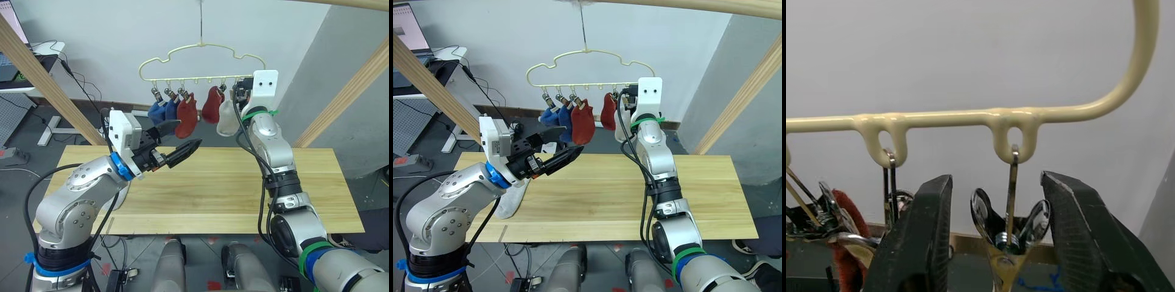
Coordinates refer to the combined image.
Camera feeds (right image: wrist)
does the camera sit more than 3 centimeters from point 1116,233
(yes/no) yes
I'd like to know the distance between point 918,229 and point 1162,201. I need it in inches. 36.6 inches
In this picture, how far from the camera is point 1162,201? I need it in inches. 32.4 inches
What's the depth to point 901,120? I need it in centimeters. 11.3 centimeters
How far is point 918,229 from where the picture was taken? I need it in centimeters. 6.8 centimeters
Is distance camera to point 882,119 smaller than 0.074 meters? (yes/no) no
